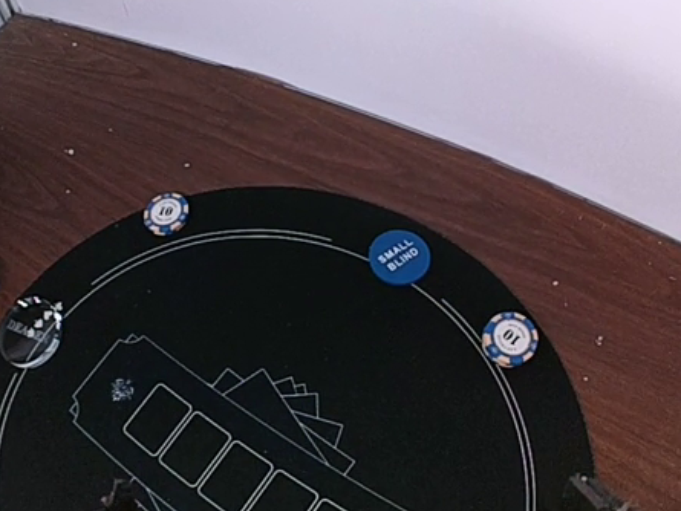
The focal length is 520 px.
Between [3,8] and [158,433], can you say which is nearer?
[158,433]

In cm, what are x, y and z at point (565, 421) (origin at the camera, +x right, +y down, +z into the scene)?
(15.9, 11.8, 33.2)

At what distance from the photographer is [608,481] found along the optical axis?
0.309 m

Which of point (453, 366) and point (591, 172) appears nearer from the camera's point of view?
point (453, 366)

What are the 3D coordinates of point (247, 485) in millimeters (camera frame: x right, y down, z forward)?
(-61, 151, 316)

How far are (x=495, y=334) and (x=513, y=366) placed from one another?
28 mm

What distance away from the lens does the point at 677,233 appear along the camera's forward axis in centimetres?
41.4

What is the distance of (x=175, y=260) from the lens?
1.338 ft

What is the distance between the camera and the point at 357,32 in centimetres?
43.8

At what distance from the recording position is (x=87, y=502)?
1.002 feet

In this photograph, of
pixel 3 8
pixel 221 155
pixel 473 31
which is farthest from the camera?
pixel 3 8

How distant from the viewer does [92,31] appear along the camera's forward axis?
601mm

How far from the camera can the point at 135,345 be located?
0.369m

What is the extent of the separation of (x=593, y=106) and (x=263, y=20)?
1.049ft

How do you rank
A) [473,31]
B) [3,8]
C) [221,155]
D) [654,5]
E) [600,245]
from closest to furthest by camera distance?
[654,5] < [473,31] < [600,245] < [221,155] < [3,8]

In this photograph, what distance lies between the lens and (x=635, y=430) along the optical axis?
0.326 m

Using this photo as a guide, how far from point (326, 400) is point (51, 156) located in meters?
0.377

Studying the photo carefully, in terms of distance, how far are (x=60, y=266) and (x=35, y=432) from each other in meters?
0.145

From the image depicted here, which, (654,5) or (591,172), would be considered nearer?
(654,5)

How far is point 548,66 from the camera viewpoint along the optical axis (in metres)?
0.371

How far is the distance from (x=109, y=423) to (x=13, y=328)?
123 millimetres

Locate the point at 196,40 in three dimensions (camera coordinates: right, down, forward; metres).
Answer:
(-0.165, -0.245, 0.545)

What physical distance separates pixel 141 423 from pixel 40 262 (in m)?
0.184
